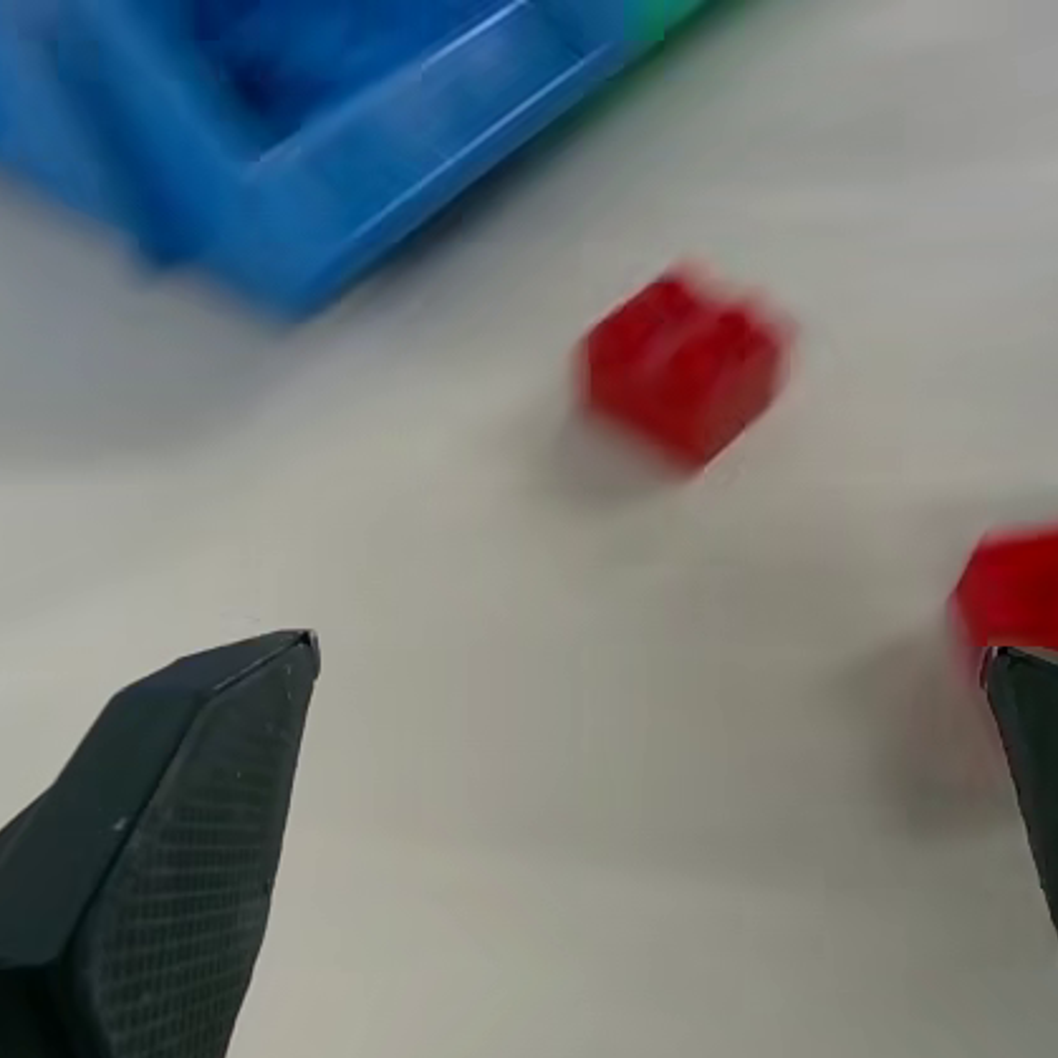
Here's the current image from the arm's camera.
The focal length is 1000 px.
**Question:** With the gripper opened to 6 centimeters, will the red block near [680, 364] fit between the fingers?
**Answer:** Yep.

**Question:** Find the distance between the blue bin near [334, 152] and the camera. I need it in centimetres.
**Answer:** 20.3 centimeters from the camera.

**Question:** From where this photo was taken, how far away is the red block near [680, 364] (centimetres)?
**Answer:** About 19.2 centimeters from the camera.

